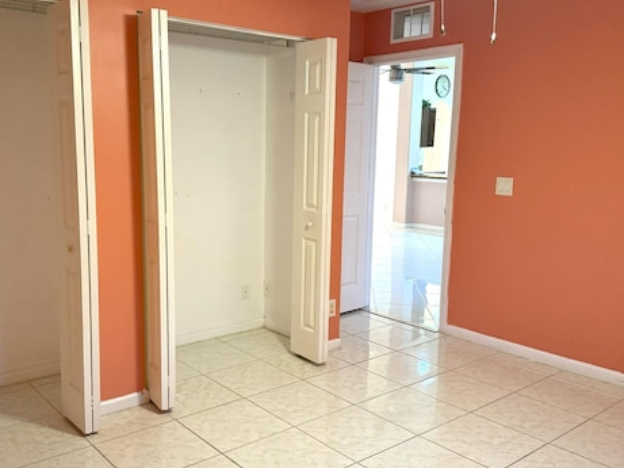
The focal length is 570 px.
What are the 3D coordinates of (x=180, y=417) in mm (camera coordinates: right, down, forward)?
(-706, 985, 3047)

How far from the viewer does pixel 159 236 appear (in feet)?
9.49

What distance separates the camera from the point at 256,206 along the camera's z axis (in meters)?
4.43

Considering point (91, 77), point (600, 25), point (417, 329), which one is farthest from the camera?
point (417, 329)

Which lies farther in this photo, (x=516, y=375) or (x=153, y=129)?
(x=516, y=375)

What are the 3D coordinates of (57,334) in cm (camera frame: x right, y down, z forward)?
(-159, 63, 352)

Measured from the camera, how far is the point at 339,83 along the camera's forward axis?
12.7 feet

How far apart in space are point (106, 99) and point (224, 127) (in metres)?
1.34

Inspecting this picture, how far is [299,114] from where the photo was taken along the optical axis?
3719mm

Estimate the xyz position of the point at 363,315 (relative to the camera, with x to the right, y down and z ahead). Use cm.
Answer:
(44, 71, 502)

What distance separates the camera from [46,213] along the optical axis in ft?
11.2

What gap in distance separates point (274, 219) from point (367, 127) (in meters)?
1.20

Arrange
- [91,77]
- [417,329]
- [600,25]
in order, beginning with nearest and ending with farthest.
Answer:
[91,77] → [600,25] → [417,329]

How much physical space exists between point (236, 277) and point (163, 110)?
73.2 inches

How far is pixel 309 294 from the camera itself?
3.81m

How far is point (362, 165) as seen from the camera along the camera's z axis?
4905mm

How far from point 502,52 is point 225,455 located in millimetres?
3195

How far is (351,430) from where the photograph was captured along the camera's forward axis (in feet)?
9.78

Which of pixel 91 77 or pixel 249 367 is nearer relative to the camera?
pixel 91 77

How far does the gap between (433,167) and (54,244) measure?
25.5 feet

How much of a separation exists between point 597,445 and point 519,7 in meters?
2.76

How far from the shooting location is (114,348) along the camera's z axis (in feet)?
10.1
